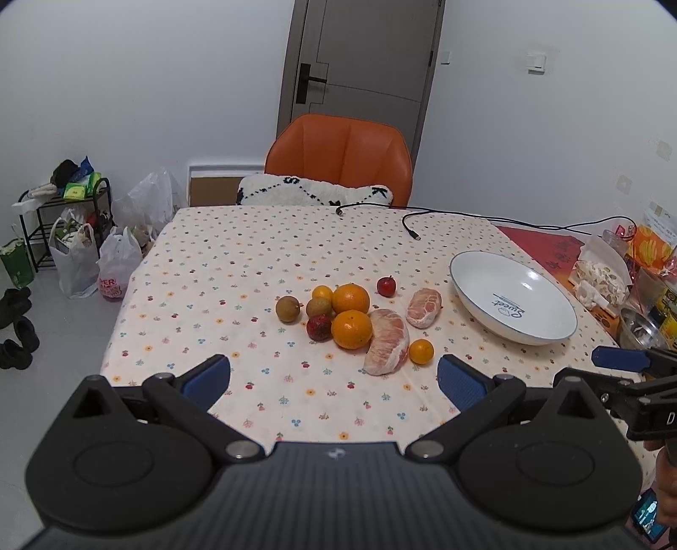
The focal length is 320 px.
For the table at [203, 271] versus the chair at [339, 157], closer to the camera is the table.
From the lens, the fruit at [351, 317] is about 30.3 centimetres away.
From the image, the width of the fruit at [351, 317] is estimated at 4.0 centimetres.
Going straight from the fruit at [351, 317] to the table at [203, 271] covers 21.2 centimetres.
